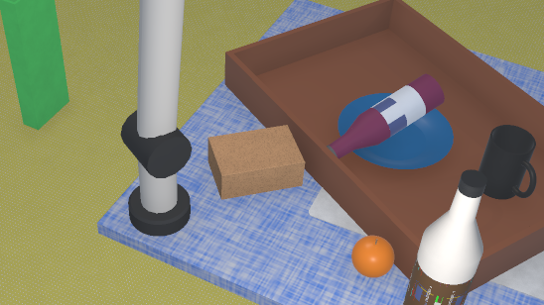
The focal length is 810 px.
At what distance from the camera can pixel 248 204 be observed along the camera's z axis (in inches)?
51.54

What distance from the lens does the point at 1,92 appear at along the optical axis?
277.3 cm

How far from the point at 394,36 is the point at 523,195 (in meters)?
0.501

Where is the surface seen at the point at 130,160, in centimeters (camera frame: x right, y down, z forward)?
(-45.0, 2.7, 256.5)

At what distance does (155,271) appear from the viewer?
224.8cm

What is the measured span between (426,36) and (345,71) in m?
0.175

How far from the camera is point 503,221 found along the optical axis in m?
1.312

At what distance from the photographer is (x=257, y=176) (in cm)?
130.0

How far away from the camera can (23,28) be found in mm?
2381

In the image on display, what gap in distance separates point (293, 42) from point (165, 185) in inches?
18.95

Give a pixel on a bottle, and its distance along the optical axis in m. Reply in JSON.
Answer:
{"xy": [390, 116], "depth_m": 1.358}

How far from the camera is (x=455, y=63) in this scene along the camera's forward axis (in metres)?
1.557

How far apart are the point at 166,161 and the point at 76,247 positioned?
4.074 feet

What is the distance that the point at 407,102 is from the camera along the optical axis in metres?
1.367

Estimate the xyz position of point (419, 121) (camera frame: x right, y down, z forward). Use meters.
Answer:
(0.265, -0.056, 1.469)
